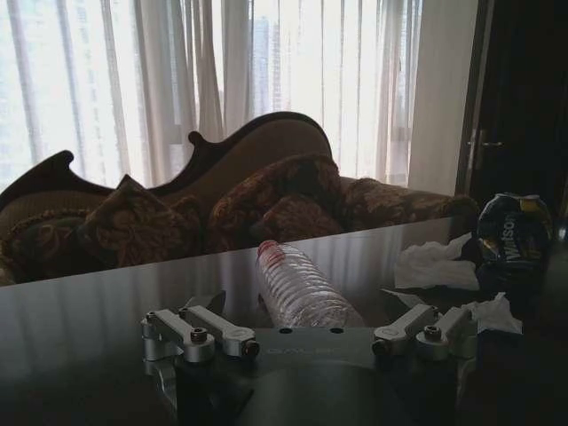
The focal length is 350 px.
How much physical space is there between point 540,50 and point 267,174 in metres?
1.787

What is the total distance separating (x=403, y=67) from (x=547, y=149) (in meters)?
1.283

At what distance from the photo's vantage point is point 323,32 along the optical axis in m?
2.512

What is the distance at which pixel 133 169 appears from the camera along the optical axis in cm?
208.9

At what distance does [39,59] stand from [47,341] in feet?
6.665

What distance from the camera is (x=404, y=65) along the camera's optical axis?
291.1cm

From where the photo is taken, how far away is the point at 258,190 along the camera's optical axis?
1.590 m

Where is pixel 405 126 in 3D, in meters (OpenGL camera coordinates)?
(1.045, 0.777, -3.009)

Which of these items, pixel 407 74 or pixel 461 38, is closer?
pixel 461 38

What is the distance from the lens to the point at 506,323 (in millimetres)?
321

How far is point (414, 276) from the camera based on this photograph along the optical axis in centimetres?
41.9

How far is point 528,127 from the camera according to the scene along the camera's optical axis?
2.114 metres

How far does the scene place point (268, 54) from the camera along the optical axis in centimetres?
237.0

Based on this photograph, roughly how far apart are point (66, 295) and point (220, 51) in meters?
2.159

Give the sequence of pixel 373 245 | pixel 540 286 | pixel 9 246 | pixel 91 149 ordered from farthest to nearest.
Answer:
1. pixel 91 149
2. pixel 9 246
3. pixel 373 245
4. pixel 540 286

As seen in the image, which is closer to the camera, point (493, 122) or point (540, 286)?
point (540, 286)

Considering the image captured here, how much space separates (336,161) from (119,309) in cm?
250.5

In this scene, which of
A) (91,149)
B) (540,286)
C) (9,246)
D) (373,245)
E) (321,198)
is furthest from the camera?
(91,149)

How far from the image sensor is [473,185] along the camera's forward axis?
209.9cm

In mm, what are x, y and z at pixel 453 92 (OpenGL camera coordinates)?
(1046, 765, -2145)

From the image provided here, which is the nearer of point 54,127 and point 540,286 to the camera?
point 540,286

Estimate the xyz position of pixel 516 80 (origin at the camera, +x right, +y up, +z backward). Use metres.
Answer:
(1.352, 0.789, -2.004)

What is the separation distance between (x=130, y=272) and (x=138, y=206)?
925mm
